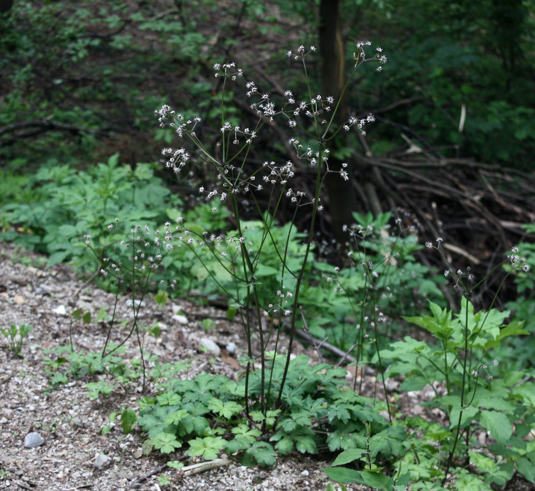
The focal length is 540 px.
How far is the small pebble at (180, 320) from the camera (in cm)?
388.1
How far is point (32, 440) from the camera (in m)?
2.361
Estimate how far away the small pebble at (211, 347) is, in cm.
360.0
